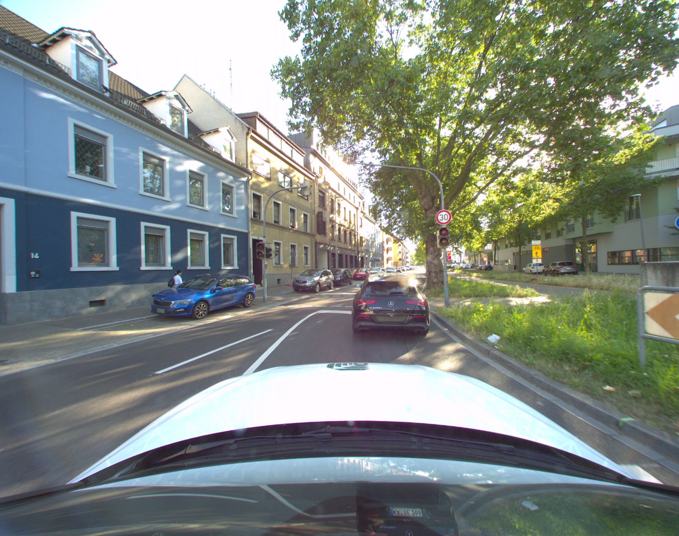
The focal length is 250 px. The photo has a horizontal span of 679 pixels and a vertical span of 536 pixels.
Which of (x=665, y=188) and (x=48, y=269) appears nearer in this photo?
(x=48, y=269)

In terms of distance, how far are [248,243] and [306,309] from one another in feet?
31.1

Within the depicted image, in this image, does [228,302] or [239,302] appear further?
[239,302]

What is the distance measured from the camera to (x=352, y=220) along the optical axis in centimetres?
4116

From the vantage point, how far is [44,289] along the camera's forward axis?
330 inches

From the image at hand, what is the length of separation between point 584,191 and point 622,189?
122 inches

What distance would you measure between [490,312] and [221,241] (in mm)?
14622

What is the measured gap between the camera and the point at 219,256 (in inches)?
603

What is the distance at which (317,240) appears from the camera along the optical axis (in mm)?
28065

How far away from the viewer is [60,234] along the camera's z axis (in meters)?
8.76

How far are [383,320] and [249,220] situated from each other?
49.9ft

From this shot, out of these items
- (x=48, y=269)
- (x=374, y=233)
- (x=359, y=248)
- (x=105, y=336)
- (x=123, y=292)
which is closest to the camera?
(x=105, y=336)

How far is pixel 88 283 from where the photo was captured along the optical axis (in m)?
9.49

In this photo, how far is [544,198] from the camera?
24209mm

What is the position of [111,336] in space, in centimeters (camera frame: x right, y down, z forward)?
(-602, 180, 656)

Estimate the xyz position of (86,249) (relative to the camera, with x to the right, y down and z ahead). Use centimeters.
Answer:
(-978, -62, 963)

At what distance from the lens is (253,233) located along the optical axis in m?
18.3

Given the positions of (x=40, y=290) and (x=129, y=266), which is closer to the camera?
(x=40, y=290)

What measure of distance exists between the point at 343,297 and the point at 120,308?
972 centimetres

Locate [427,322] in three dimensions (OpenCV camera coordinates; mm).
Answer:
(1662, 1105, 5091)

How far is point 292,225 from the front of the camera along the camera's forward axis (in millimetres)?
23636

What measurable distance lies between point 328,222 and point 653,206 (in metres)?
30.1

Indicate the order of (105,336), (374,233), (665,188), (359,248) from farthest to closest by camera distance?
(374,233) > (359,248) > (665,188) > (105,336)
